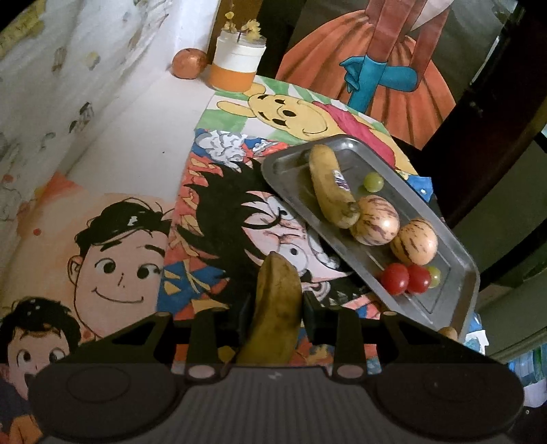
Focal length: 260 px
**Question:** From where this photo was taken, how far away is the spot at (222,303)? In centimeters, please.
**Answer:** 16.8

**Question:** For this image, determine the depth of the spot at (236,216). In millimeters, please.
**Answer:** 218

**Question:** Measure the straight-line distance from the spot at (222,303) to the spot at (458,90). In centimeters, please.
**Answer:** 92.2

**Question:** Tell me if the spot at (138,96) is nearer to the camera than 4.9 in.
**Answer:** No.

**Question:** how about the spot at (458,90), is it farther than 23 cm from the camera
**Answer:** Yes.

